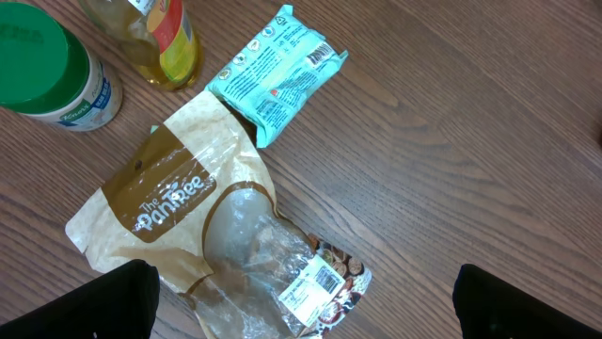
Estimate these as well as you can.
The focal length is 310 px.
From the lens, the point at <493, 236> is about 31.5 cm away.
Ranking the white barcode label seen at <315, 282> and the point at <531, 42> by depth, the farther comes out as the point at <531, 42>.
The point at <46, 213> is at a depth of 25.9 cm.
From the camera's viewpoint, the farther of the point at <109, 17> and the point at <174, 41> is the point at <174, 41>.
In this image, the depth of the point at <420, 168> is roughly 31.0 cm.
The point at <290, 167> sits 29.1 cm from the camera.
Between the point at <420, 168> and the point at <174, 41>, the distance is 24.9 cm.
